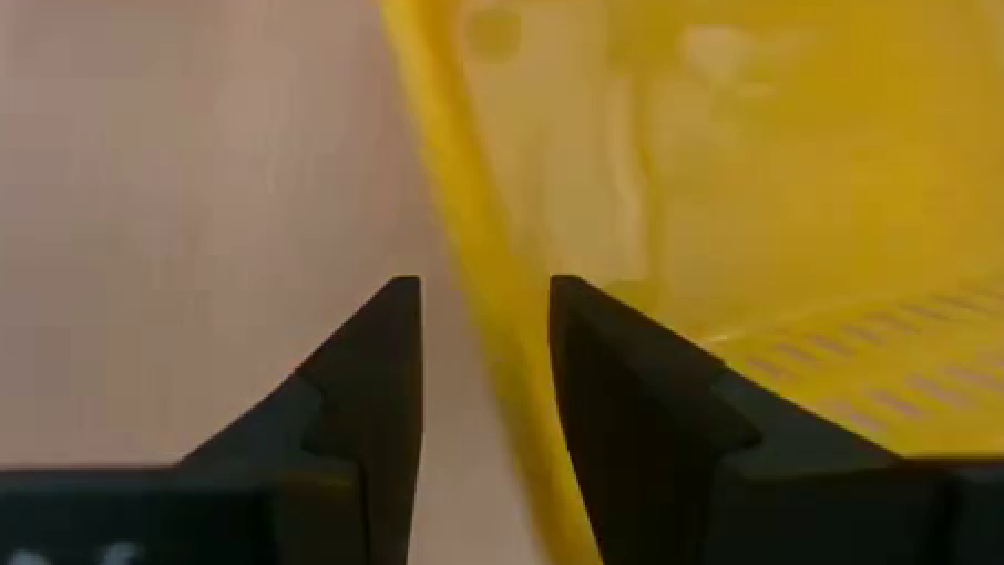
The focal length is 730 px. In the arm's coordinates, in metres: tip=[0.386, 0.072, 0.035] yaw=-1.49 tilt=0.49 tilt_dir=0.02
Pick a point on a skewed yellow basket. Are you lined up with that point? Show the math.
Skewed yellow basket: at (759, 3)
Spot straight below the gripper: (472, 310)
Offset right in the picture: about 0.061 m
Offset up in the picture: about 0.064 m
Picture right, in the arm's axes = (cos(yaw), sin(yaw)) = (cos(-1.49), sin(-1.49)) = (0.081, -0.997)
Picture up, in the arm's axes = (-sin(yaw), cos(yaw)) = (0.997, 0.081)
Move = offset right * picture right + offset up * picture up = 0.061 * (0.081, -0.997) + 0.064 * (0.997, 0.081) = (0.069, -0.056) m
New position = tip + move = (0.386, 0.072) + (0.069, -0.056) = (0.455, 0.016) m
Length of the move = sqrt(0.069^2 + (-0.056)^2) = 0.089 m
Lined up (within 0.02 m)? 0.089 >= 0.02, so no
